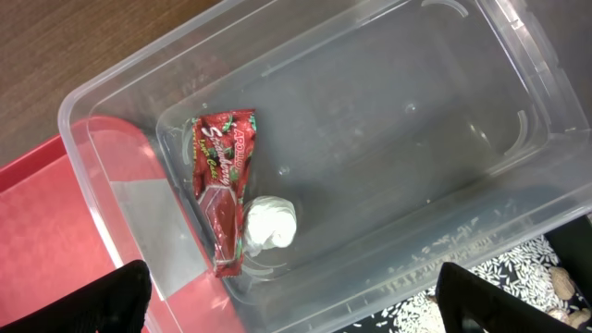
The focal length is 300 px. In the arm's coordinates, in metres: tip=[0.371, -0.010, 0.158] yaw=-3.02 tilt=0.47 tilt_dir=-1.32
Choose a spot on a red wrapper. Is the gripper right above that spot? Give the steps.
Red wrapper: pixel (225, 129)
Going straight down, the gripper lands at: (307, 212)
Error right in the image ≈ -0.071 m
Error up in the image ≈ 0.072 m
Image right, in the arm's axes = (cos(yaw), sin(yaw)) = (cos(-3.02), sin(-3.02)) = (-0.993, -0.121)
Image up, in the arm's axes = (-sin(yaw), cos(yaw)) = (0.121, -0.993)
Move = error right × image right + error up × image up = -0.071 × (-0.993, -0.121) + 0.072 × (0.121, -0.993) = (0.079, -0.063) m
New position = tip + move = (0.371, -0.010) + (0.079, -0.063) = (0.450, -0.073) m
Length of the move = √(0.079² + (-0.063)²) = 0.101 m
Lined up (within 0.02 m)? 0.101 ≥ 0.02, so no
